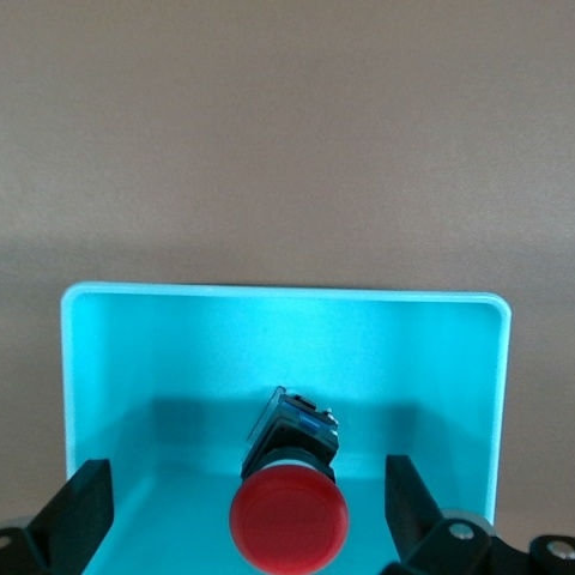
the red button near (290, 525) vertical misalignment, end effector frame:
1.1 cm down.
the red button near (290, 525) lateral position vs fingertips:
1.4 cm to the right.
